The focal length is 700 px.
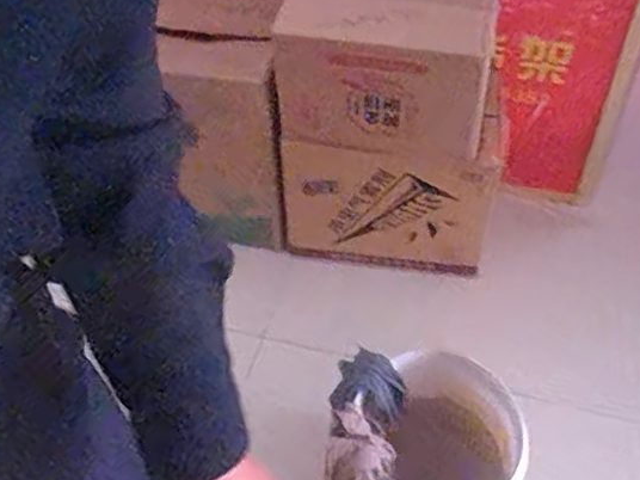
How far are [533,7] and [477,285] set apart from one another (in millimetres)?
695

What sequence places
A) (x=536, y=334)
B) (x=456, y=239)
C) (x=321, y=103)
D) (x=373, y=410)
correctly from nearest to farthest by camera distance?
(x=373, y=410), (x=321, y=103), (x=456, y=239), (x=536, y=334)

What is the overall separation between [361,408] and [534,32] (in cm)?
77.3

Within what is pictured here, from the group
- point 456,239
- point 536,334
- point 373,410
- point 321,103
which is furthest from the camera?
point 536,334

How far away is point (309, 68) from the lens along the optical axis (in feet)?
3.802

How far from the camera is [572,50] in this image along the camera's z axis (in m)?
1.309

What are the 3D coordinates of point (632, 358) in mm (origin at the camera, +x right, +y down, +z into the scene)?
(670, 254, 1505)

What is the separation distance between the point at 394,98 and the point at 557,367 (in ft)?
2.438

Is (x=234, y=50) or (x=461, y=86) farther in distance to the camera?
(x=234, y=50)

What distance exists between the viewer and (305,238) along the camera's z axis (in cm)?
152.8

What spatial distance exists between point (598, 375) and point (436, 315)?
0.387 m

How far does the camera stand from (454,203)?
1361 mm

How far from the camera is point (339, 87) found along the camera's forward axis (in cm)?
116.3

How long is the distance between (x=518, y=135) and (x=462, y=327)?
47.4 cm

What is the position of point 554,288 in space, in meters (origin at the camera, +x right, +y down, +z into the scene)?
(0.544, 0.111, 1.621)

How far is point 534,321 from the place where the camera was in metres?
1.613

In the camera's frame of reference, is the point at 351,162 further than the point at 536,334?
No

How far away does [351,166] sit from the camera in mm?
1319

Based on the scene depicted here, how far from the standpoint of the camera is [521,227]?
1.655 m

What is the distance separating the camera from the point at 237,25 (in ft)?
4.441

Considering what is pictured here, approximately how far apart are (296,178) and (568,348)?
71.7 cm

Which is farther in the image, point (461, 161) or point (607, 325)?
point (607, 325)

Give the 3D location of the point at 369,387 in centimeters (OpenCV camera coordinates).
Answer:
(7.7, 22.6, 110.5)
